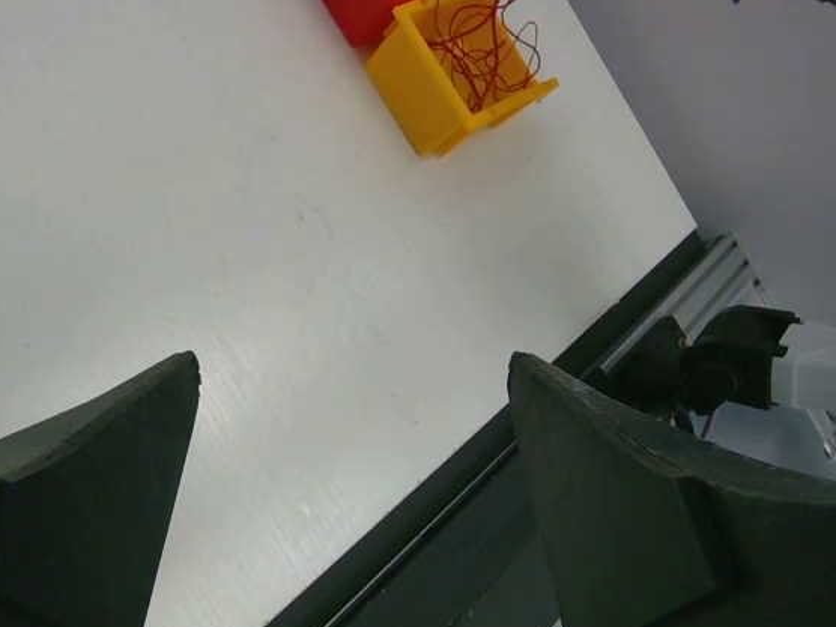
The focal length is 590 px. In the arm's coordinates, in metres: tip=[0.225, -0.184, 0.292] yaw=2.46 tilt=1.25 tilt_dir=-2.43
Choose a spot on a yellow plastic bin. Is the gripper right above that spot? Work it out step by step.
Yellow plastic bin: at (426, 99)
Where the gripper would land: (153, 440)
Error right in the image ≈ 0.186 m
Error up in the image ≈ 0.290 m
Image right, in the arm's axes = (cos(yaw), sin(yaw)) = (cos(2.46), sin(2.46)) = (-0.777, 0.630)
Image up, in the arm's axes = (-sin(yaw), cos(yaw)) = (-0.630, -0.777)
Move = error right * image right + error up * image up = 0.186 * (-0.777, 0.630) + 0.290 * (-0.630, -0.777) = (-0.327, -0.108) m
Target = tip + move = (0.225, -0.184) + (-0.327, -0.108) = (-0.102, -0.292) m
Distance to move = sqrt((-0.327)^2 + (-0.108)^2) = 0.344 m
Lined up (within 0.02 m)? 0.344 >= 0.02, so no
